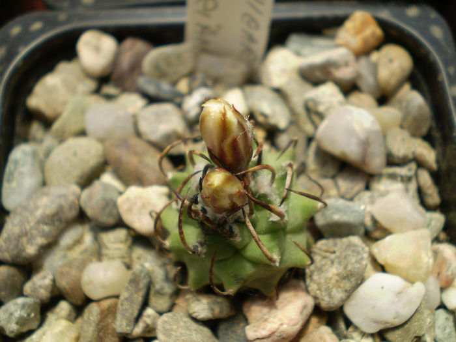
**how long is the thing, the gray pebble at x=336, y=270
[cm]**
around 1.1 centimeters

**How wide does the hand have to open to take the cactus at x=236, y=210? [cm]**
around 2.3 centimeters

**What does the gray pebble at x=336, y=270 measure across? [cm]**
around 0.8 centimeters

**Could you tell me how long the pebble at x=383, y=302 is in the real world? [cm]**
around 1.2 centimeters

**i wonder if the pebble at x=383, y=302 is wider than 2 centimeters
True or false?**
false

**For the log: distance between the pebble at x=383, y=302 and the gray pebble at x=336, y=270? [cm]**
around 0.8 centimeters

